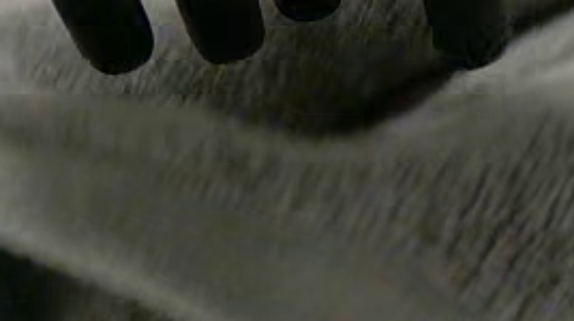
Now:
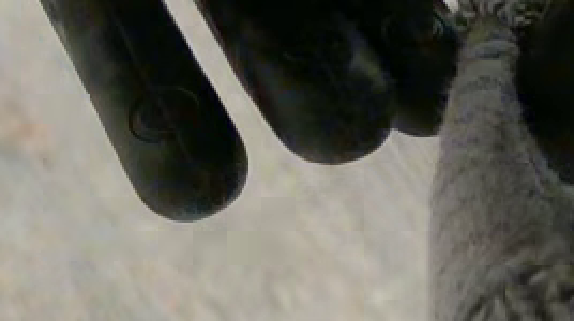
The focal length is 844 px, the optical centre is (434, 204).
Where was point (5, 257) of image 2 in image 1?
out of view
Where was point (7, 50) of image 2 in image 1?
out of view
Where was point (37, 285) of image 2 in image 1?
out of view
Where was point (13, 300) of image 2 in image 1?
out of view
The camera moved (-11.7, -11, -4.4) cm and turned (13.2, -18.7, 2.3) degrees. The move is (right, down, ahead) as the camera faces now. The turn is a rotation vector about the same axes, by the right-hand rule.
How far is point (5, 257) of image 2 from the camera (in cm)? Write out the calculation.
Match in image 1: out of view, so can't triangulate
Depth by eye: about 60.1 cm
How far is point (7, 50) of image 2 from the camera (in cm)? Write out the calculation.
Match in image 1: out of view, so can't triangulate
Depth by eye: about 61.3 cm
